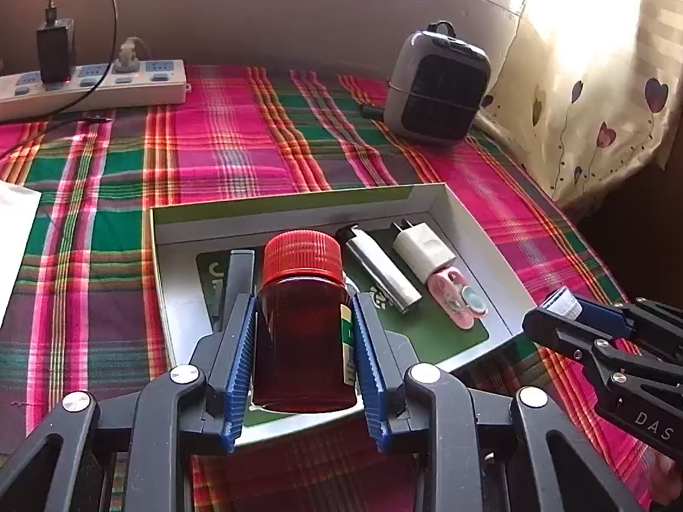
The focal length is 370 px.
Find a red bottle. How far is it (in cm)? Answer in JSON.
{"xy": [302, 341], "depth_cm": 10.2}
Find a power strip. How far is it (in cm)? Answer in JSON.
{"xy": [157, 81], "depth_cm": 35.8}
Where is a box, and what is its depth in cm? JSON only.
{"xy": [194, 239], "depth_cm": 24.1}
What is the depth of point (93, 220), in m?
0.23
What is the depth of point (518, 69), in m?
0.55
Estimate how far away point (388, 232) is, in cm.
29.1
